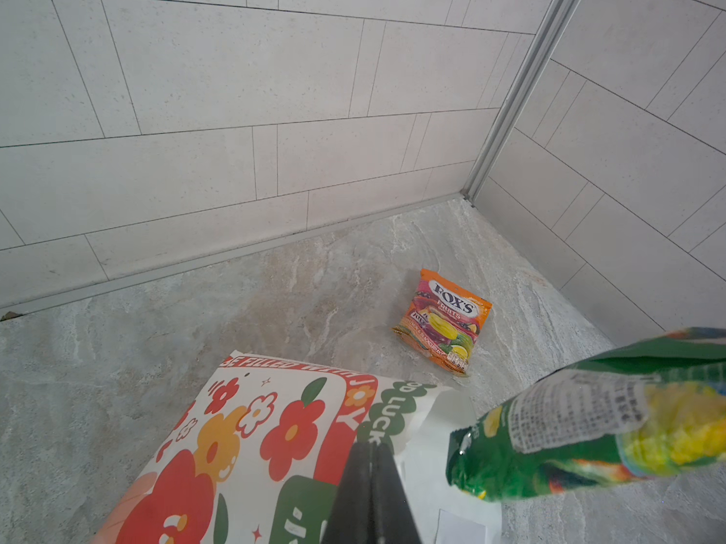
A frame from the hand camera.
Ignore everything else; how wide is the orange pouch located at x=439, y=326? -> I'd put it at 11.6cm.
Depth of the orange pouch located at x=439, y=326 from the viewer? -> Its depth is about 52.3cm.
